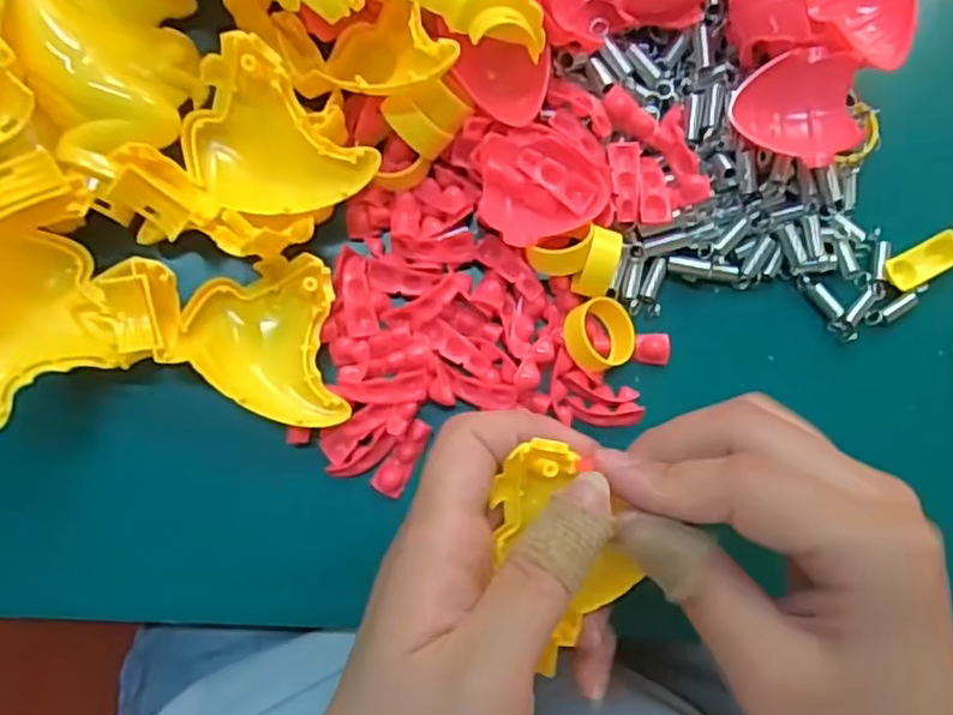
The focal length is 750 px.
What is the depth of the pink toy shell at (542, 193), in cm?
26.8
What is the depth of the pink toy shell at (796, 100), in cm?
26.9
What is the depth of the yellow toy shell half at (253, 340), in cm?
25.7
